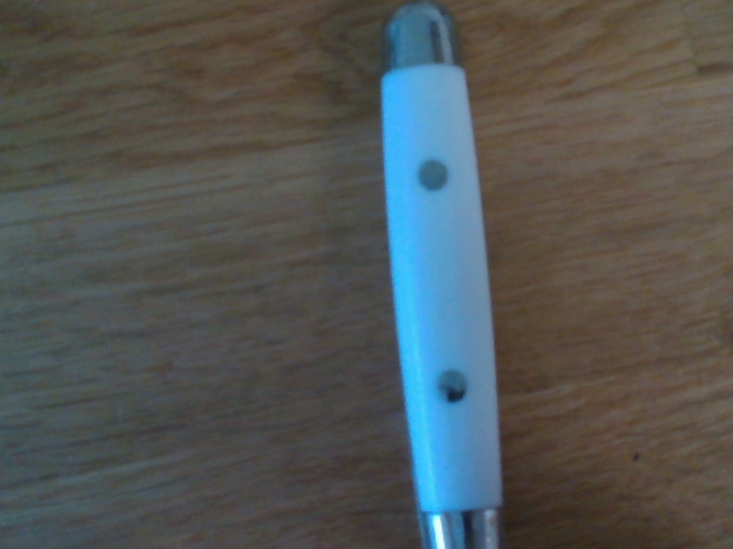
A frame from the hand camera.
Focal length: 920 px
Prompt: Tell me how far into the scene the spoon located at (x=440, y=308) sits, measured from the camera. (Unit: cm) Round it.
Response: Looks like 14 cm.

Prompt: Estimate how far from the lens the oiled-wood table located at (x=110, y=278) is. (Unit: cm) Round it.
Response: Depth: 16 cm.

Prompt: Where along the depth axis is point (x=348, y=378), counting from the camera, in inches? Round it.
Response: The depth is 6 in.

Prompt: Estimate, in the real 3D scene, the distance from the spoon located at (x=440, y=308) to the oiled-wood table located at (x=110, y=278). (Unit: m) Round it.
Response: It comes to 0.06 m.

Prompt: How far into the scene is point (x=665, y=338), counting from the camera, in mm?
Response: Looks like 157 mm.

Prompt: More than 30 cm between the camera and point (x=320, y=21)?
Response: No

